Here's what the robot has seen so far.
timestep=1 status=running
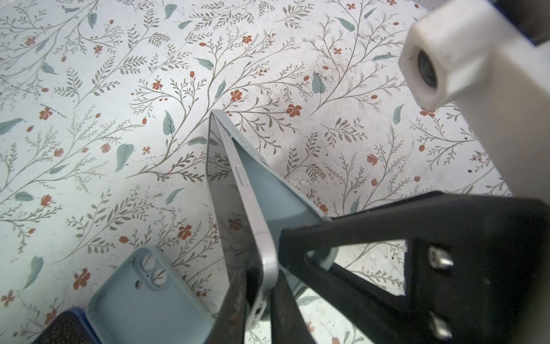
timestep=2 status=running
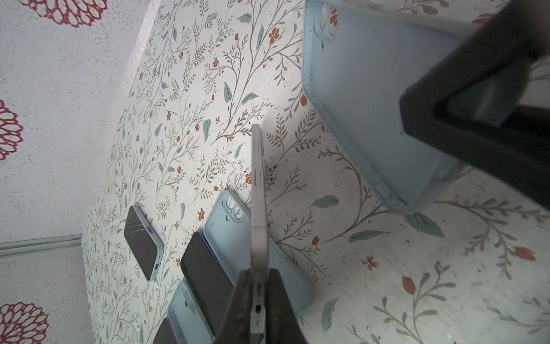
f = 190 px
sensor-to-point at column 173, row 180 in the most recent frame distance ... 34.3 centimeters
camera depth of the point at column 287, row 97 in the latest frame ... 21.3 centimeters
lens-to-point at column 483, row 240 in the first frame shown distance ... 5.7 centimeters
